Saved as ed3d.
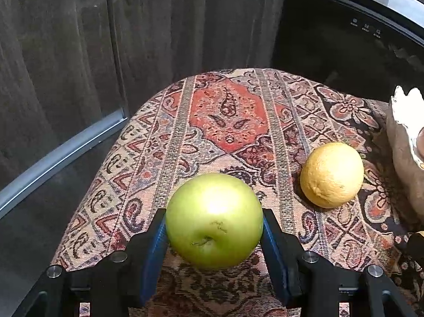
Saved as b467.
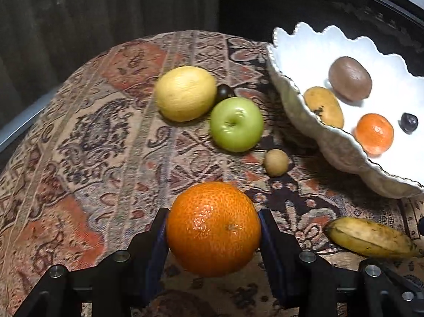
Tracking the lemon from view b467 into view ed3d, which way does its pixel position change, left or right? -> right
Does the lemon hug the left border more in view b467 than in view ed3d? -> yes
